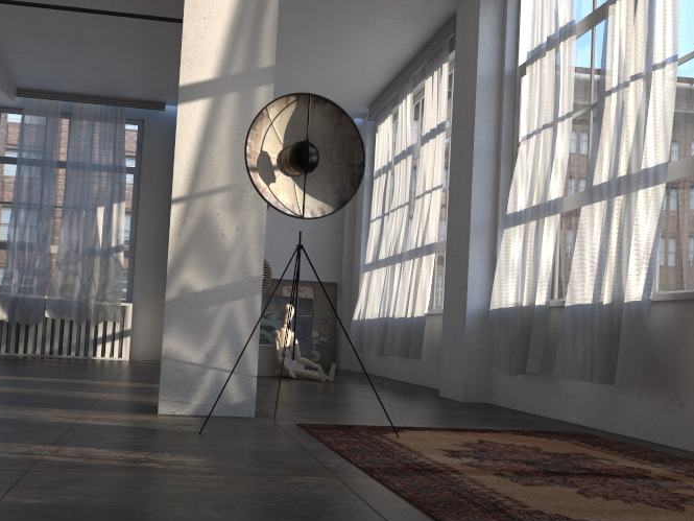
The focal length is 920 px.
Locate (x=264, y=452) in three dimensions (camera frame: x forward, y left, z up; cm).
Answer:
(404, 36, -84)

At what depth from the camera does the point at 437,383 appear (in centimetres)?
1008

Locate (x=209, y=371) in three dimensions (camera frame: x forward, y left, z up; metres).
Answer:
(5.66, 0.84, -0.68)

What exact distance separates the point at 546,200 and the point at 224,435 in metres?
3.55

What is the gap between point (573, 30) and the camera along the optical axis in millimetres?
6951

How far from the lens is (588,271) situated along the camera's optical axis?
5.97 metres

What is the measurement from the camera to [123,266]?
1428 centimetres

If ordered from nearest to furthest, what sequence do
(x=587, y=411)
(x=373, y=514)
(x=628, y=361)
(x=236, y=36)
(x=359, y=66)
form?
(x=373, y=514)
(x=628, y=361)
(x=236, y=36)
(x=587, y=411)
(x=359, y=66)

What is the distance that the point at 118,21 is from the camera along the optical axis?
10.6 metres

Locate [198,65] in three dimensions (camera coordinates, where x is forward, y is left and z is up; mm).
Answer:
(5783, 922, 1213)

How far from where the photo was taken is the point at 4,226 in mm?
13985

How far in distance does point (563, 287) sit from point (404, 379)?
4.74 meters

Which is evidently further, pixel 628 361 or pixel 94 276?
pixel 94 276

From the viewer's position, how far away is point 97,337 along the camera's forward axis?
45.4 feet

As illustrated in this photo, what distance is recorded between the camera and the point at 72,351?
1374 centimetres

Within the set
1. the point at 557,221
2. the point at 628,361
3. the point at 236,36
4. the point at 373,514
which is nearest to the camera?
the point at 373,514

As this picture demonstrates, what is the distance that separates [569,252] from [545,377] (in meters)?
0.96

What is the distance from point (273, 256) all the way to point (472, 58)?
271 inches

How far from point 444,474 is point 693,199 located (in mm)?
2666

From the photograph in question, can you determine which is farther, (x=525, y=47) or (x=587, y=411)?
(x=525, y=47)

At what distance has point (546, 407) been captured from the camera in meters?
6.90

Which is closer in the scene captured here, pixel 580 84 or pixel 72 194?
pixel 580 84

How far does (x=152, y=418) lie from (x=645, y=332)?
285cm
